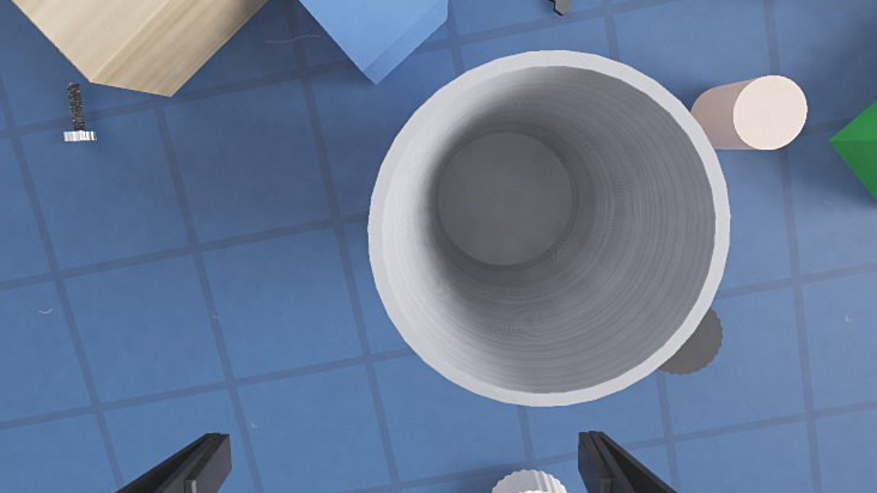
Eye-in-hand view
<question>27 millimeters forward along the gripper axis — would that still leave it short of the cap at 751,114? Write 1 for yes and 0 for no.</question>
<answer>1</answer>
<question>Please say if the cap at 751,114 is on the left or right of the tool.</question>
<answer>The cap at 751,114 lies to the gripper's right.</answer>
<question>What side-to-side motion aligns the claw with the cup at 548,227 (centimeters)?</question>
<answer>I need to move sideways to line up with the cup at 548,227, and the move is 4.7 centimeters to the right.</answer>
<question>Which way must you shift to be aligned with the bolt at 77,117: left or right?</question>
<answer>To reach the bolt at 77,117, the hand has to go left.</answer>
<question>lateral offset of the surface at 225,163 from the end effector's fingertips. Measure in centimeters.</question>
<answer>The lateral offset of the surface at 225,163 from the gripper fingertips is 7.1 centimeters to the left.</answer>
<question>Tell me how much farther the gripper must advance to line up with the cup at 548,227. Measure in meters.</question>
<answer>Looking down the gripper's axis, the fingertips are behind the cup at 548,227 by 0.078 meters.</answer>
